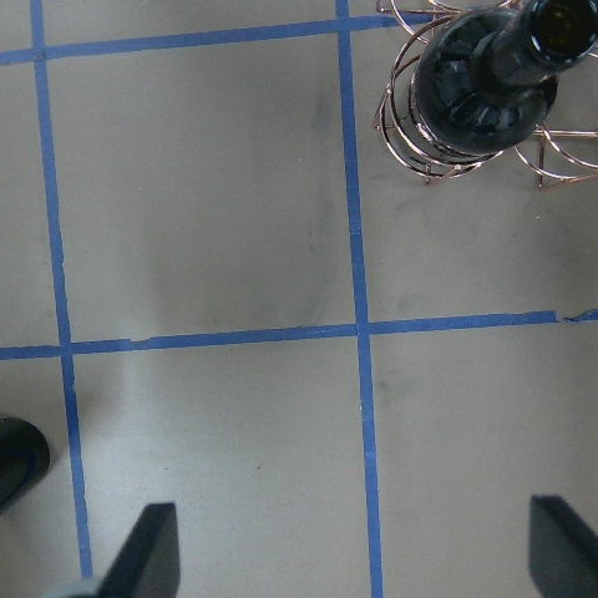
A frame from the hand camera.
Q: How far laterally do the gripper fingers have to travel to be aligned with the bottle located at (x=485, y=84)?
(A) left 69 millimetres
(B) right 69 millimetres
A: B
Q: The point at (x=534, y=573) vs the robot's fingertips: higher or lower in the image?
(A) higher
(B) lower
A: B
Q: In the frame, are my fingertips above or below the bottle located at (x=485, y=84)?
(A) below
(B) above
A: A
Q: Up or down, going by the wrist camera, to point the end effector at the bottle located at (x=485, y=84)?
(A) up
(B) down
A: A
